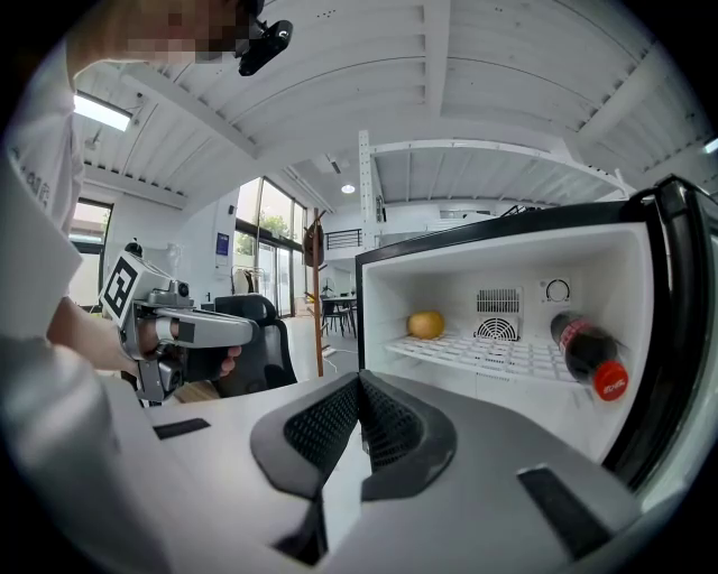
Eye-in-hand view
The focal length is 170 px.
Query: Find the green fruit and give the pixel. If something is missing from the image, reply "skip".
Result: skip
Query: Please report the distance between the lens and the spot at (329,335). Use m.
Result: Approximately 3.249m
